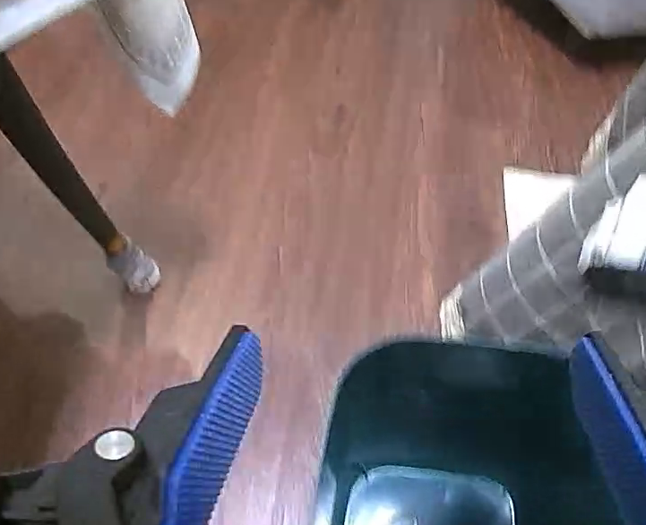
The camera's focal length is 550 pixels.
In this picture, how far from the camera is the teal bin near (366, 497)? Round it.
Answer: 54 cm
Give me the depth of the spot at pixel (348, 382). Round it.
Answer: 35 cm
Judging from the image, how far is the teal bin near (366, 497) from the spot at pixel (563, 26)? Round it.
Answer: 111 cm
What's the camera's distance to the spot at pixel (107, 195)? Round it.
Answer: 80 cm
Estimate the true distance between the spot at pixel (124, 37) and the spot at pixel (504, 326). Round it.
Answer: 40 cm
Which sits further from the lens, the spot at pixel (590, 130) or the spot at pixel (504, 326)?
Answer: the spot at pixel (590, 130)
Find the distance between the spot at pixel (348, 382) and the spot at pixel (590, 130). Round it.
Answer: 79 cm
